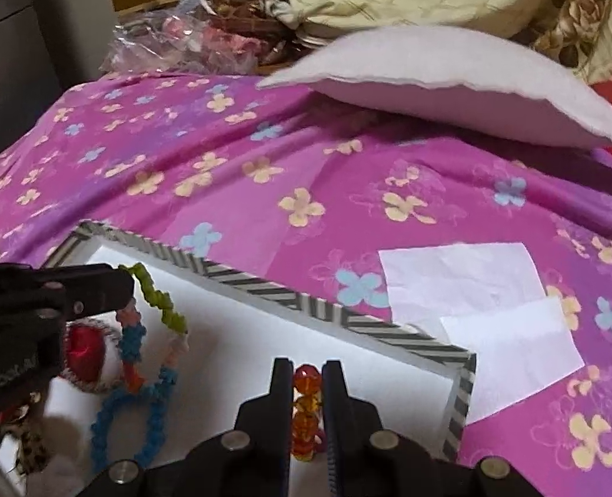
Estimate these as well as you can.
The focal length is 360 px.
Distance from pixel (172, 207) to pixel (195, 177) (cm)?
~3.7 cm
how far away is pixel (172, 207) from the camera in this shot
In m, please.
~0.326 m
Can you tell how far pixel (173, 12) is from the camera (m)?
~0.721 m
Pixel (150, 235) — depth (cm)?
~31.4 cm
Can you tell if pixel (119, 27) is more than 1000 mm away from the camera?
Nope
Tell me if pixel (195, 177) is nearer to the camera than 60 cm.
Yep
